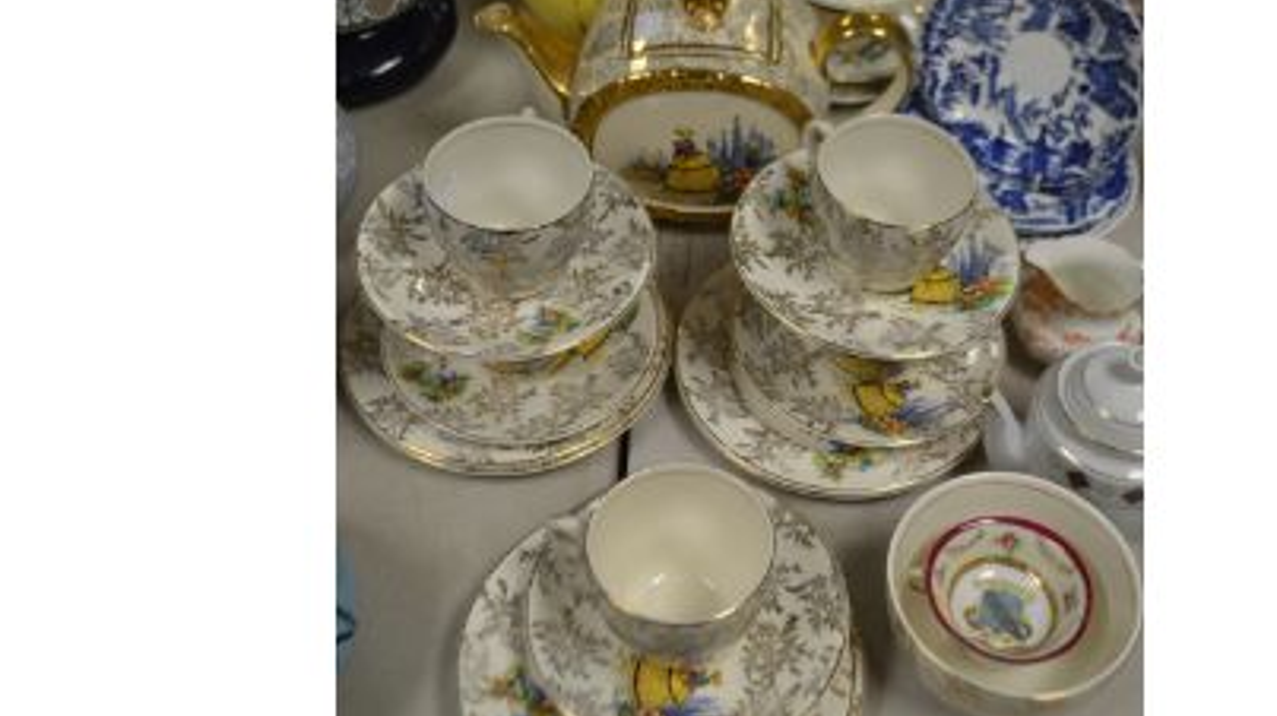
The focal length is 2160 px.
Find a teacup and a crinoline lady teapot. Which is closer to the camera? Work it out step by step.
Teacup: pixel (679, 559), depth ≈ 96.5 cm
Crinoline lady teapot: pixel (695, 80), depth ≈ 108.8 cm
Comparison: 96.5 < 108.8
Answer: teacup
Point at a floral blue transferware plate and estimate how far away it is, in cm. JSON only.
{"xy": [1034, 68], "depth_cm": 120.2}
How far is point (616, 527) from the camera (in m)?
0.953
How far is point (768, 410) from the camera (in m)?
1.042
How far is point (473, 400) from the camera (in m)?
1.042
